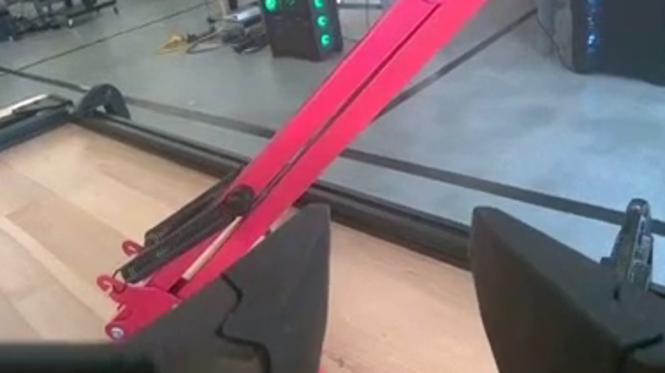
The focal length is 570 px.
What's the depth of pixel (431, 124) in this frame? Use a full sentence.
Measured from the camera, pixel (431, 124) is 276.4 cm away.
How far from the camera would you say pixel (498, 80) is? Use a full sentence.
The camera sees pixel (498, 80) at a depth of 309.8 cm.
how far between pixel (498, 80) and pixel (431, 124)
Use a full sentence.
The segment joining pixel (498, 80) and pixel (431, 124) has a length of 61.6 cm.
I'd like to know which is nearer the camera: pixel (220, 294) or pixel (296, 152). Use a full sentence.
The nearer to the camera, of pixel (220, 294) and pixel (296, 152), is pixel (220, 294).
